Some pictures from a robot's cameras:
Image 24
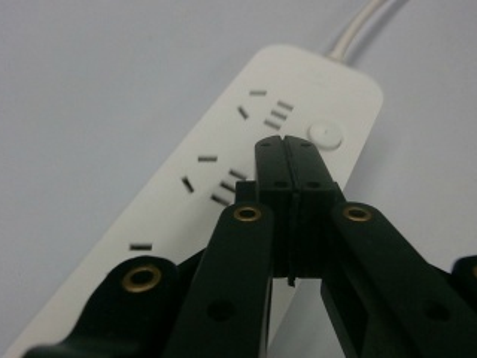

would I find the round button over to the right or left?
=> Right.
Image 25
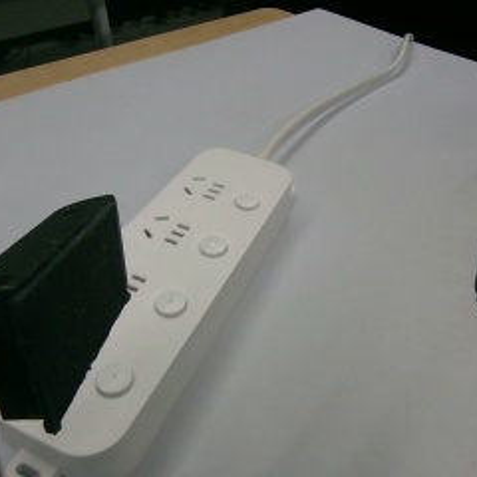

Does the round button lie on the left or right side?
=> Left.
